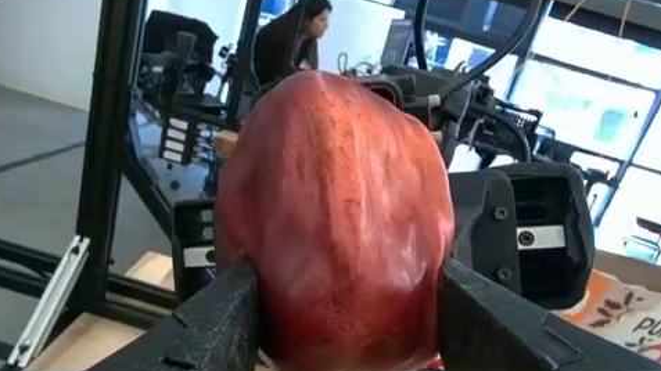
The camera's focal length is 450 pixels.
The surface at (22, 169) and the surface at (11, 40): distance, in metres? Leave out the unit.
1.62
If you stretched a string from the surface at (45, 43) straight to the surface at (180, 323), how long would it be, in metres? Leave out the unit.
4.38
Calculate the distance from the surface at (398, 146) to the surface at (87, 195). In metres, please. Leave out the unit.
0.49
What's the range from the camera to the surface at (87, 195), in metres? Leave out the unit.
0.49
